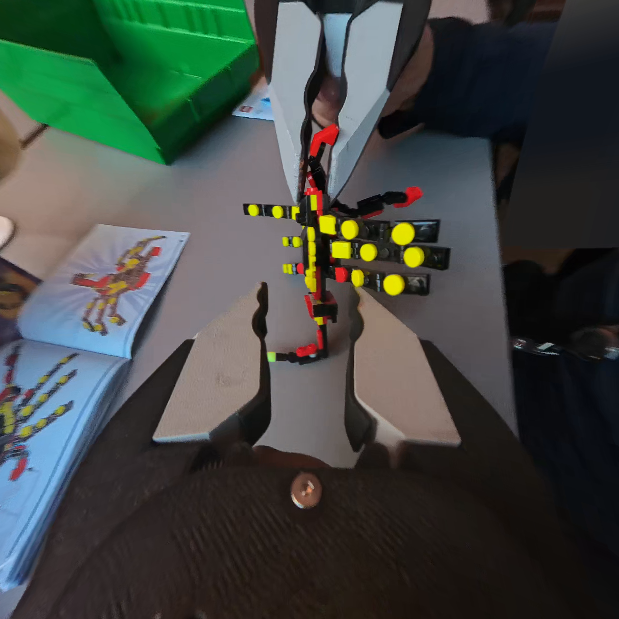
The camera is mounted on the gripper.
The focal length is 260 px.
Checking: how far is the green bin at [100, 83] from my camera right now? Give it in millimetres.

233

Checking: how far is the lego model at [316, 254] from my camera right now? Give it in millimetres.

148

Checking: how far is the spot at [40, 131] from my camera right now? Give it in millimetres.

364

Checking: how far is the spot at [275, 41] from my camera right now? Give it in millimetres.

141

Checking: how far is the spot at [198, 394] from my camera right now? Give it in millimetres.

73

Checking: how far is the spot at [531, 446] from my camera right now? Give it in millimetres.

266

